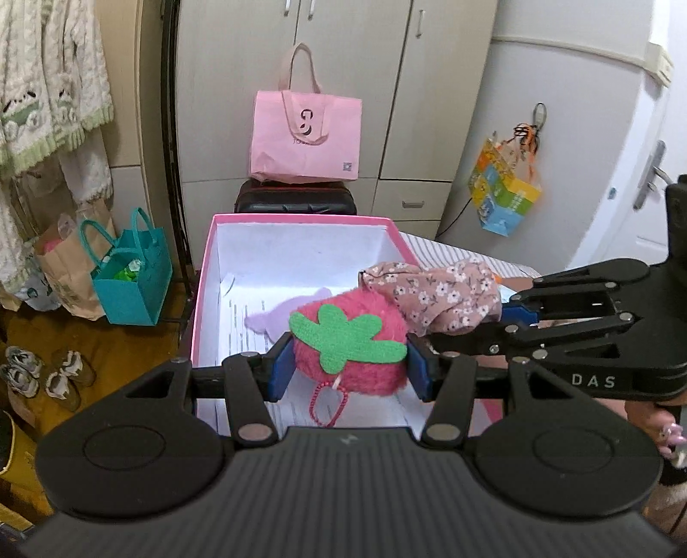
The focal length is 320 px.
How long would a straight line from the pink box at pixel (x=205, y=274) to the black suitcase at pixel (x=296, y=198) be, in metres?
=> 0.657 m
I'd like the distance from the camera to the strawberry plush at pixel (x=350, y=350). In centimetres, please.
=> 13.1 cm
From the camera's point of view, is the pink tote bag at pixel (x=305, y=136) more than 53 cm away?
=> yes
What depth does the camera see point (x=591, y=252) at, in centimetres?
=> 69.2 cm
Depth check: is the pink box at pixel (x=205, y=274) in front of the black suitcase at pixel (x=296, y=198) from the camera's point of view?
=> yes
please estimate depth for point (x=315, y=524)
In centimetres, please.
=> 3.7 cm
